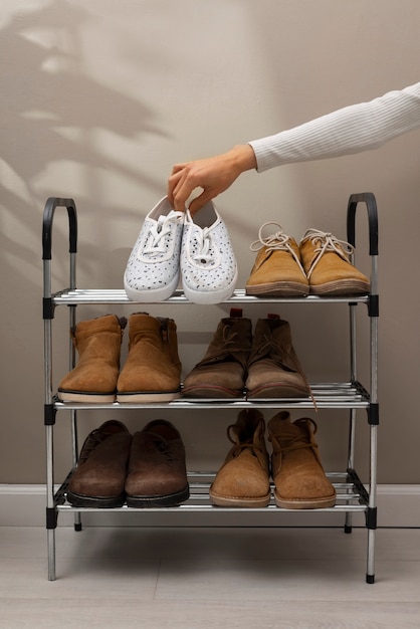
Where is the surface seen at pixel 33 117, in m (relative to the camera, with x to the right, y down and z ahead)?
(-0.48, -0.53, 2.05)

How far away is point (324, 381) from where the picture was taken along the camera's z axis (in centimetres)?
210

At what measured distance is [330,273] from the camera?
1635mm

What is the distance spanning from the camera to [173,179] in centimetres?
170

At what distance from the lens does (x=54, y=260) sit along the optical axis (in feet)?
6.90

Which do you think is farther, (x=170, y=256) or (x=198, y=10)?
(x=198, y=10)

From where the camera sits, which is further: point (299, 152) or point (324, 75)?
point (324, 75)

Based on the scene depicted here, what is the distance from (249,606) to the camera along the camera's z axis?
1.62 meters

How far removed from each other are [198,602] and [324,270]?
77 cm

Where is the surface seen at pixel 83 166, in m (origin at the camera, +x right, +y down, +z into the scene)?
(-0.34, -0.40, 2.06)

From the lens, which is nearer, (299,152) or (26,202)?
(299,152)

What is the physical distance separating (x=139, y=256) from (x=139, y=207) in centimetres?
46

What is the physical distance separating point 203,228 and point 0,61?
2.49ft

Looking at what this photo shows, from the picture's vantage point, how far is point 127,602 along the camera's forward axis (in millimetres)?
1643

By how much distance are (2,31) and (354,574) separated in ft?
5.41

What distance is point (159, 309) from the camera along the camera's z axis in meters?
2.10

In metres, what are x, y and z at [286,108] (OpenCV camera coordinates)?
(0.21, -0.55, 2.04)

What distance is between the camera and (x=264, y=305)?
2094 millimetres

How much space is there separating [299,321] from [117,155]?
674 millimetres

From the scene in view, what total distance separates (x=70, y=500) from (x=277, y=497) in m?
0.47

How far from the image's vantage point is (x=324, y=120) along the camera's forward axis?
1705 millimetres
